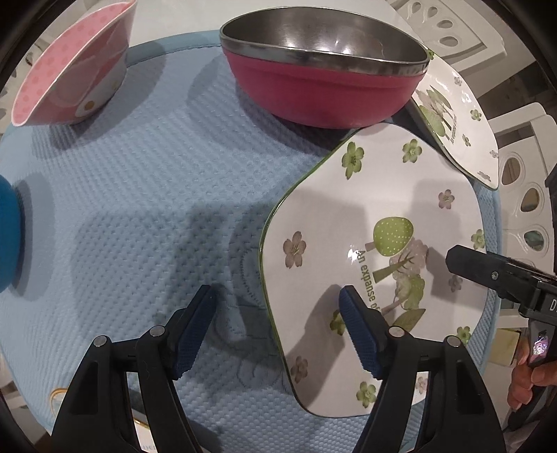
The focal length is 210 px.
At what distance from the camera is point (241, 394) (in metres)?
0.108

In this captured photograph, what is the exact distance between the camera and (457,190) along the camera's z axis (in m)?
0.127

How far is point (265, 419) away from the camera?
0.108 meters

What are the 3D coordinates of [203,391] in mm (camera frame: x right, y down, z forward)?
(-45, 99, 105)

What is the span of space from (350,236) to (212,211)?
7.9 cm

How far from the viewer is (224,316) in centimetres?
11.2

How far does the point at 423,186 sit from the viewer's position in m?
0.131

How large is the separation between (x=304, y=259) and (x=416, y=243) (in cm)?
8.8

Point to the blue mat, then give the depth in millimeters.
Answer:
(139, 209), 109 millimeters

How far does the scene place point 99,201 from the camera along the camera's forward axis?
0.104 m

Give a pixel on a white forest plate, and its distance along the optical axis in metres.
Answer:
[383,223], 0.125 metres

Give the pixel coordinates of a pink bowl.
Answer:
(70,70)

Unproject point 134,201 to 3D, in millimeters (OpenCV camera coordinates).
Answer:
(-85, -20, 108)

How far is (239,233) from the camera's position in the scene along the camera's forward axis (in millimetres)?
116

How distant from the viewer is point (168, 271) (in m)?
0.109

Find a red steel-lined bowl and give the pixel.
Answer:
(324, 80)

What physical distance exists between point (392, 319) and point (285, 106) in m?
0.143

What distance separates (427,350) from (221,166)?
0.138m
